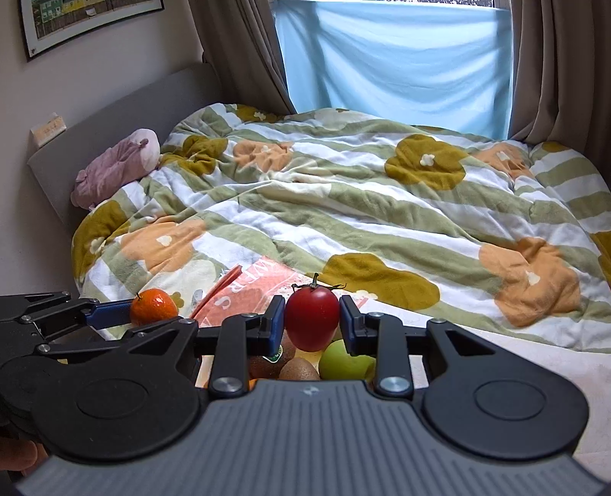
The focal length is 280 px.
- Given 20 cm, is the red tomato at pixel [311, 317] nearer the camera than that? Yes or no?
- Yes.
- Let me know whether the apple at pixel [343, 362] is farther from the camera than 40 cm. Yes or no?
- No.
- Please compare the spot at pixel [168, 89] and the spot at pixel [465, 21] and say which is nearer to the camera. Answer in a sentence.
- That's the spot at pixel [465, 21].
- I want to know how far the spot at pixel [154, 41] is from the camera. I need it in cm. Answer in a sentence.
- It's about 102.6 cm away.
